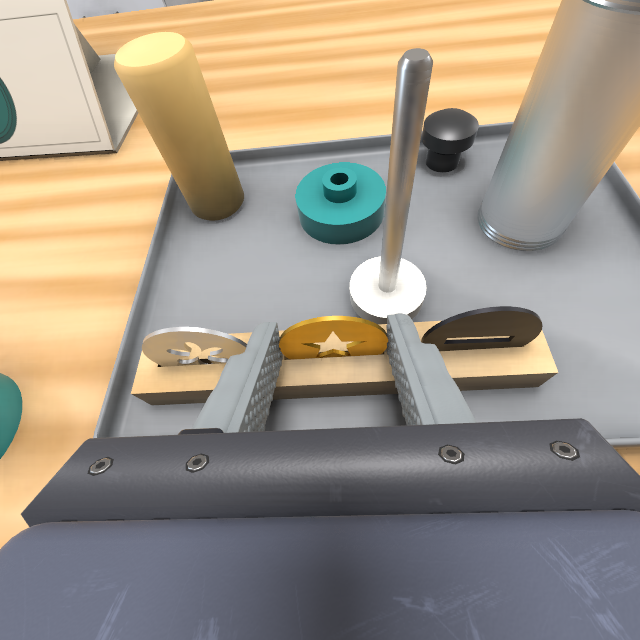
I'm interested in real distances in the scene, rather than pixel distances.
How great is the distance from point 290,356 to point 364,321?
46 millimetres

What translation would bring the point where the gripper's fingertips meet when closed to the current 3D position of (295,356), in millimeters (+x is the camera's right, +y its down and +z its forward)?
(-18, 10, 6)

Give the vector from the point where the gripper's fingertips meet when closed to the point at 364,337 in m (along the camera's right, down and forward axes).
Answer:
(0.014, 0.000, -0.011)

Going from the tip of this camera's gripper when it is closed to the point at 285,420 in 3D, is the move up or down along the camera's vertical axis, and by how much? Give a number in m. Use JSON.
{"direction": "down", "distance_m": 0.043}

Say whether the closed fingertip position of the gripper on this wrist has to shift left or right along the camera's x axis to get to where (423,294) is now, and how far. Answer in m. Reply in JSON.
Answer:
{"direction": "right", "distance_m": 0.051}

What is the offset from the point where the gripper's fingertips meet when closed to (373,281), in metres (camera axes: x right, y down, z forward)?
(0.024, -0.030, 0.035)

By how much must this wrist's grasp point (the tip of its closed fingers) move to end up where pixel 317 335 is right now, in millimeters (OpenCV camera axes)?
(-7, -1, -13)

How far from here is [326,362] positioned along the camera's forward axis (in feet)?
0.550

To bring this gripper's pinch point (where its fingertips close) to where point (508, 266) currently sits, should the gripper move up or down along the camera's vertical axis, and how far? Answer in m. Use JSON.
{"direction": "up", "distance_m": 0.040}

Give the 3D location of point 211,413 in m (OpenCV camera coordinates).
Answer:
(-0.032, 0.028, 0.104)

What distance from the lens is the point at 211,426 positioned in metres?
0.098

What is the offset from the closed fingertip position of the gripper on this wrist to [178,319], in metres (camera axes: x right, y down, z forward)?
(-0.093, -0.008, 0.049)

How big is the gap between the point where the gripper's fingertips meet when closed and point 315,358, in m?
0.015

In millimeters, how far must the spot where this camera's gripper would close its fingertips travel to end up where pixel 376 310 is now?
37

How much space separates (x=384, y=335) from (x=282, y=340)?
0.045m

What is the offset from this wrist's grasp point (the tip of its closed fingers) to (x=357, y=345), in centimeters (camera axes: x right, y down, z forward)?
(1.1, 0.4, -0.4)

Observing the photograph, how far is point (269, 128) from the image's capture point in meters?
0.311

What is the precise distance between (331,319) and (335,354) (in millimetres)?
34

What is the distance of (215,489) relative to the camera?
0.064 m

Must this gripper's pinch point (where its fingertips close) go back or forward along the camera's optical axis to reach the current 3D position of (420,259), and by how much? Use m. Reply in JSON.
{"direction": "forward", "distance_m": 0.054}
